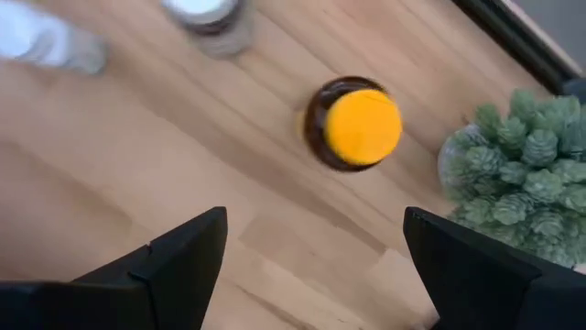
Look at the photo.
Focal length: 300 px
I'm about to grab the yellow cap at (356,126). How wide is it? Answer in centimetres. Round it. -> 5 centimetres
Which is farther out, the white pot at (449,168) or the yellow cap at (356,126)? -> the white pot
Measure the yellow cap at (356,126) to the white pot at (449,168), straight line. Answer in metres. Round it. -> 0.13 metres
